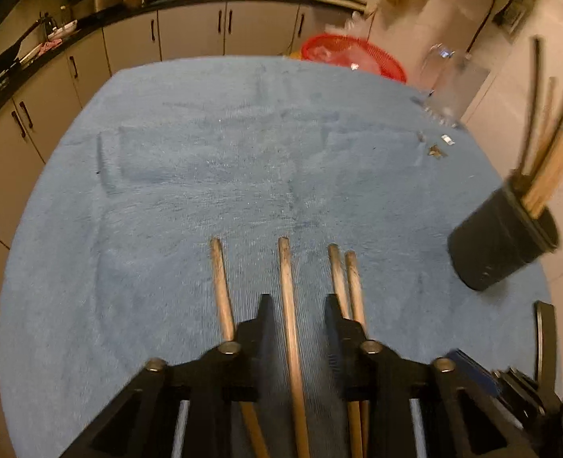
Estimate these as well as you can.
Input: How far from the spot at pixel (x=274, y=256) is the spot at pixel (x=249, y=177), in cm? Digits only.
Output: 7.6
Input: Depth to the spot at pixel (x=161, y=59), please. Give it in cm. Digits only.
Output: 101.0
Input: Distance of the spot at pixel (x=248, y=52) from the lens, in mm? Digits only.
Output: 1079
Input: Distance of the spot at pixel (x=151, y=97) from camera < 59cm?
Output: Yes
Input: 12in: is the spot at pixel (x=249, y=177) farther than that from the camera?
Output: No
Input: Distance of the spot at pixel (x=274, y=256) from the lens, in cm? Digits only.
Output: 17.2
